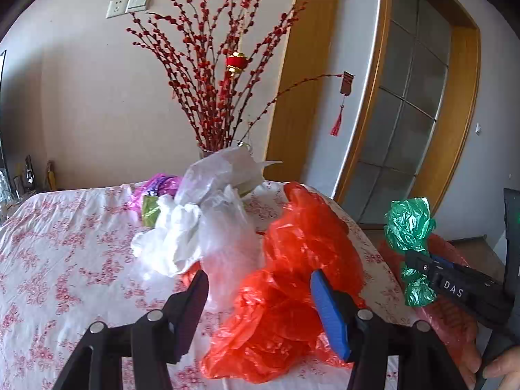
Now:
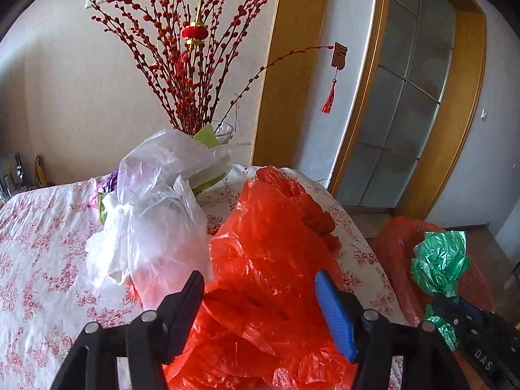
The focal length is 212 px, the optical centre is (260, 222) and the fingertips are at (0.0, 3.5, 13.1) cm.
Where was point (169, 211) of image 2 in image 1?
[226, 212]
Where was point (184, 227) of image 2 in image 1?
[239, 226]
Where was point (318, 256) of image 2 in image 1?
[347, 244]
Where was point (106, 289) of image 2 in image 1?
[156, 281]
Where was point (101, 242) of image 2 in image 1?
[160, 237]
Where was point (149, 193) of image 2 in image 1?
[208, 196]
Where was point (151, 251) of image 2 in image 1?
[216, 242]
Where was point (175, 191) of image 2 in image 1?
[228, 196]
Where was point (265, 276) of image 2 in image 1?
[316, 256]
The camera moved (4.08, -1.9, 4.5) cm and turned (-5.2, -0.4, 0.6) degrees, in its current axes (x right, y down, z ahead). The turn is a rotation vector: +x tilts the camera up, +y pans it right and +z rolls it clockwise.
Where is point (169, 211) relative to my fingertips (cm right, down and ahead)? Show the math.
In image 1: (226, 212)
Lens distortion: too large to triangulate
Depth by eye ≈ 15.8 cm
Right of the camera ≈ -7.2 cm
Down from the camera ≈ -0.9 cm
Offset = (right, down, depth) - fingertips = (-7.2, -0.9, 15.8) - (0.0, 3.5, 13.1) = (-7.2, -4.4, 2.7) cm
Would closing now pinch that exact spot? no
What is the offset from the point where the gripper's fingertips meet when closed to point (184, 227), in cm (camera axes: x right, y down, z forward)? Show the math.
In image 1: (239, 226)
Lens distortion: too large to triangulate
Depth by eye ≈ 16.1 cm
Right of the camera ≈ -6.0 cm
Down from the camera ≈ 0.4 cm
Offset = (right, down, depth) - fingertips = (-6.0, 0.4, 16.1) - (0.0, 3.5, 13.1) = (-6.0, -3.1, 3.0) cm
Would closing now pinch that exact spot? no
